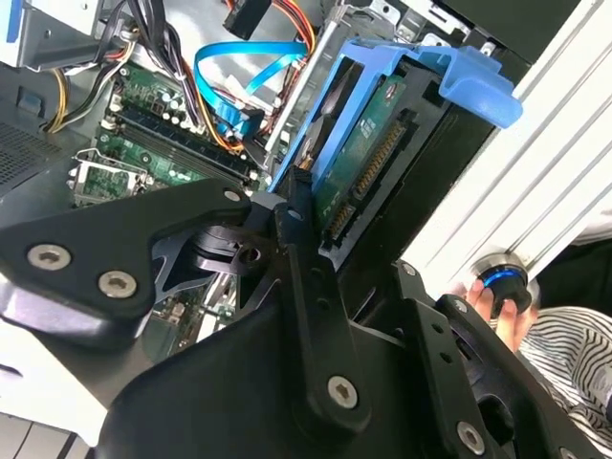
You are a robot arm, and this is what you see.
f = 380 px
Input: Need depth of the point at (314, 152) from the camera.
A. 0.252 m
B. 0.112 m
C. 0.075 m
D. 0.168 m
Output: D. 0.168 m
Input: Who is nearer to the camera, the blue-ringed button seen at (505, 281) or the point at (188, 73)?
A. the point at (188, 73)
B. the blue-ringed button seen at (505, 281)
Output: A. the point at (188, 73)
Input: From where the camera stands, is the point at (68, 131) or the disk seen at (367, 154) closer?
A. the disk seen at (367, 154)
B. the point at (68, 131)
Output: A. the disk seen at (367, 154)
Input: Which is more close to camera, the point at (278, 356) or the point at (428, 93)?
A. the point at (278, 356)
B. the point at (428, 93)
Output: A. the point at (278, 356)
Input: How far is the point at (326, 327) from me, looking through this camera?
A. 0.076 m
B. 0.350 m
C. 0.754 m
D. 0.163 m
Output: A. 0.076 m
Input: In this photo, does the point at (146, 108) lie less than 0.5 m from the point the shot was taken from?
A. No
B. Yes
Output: B. Yes
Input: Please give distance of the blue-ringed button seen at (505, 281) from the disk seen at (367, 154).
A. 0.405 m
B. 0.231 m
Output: A. 0.405 m
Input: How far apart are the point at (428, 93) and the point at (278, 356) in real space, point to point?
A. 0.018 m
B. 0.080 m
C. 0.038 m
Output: B. 0.080 m
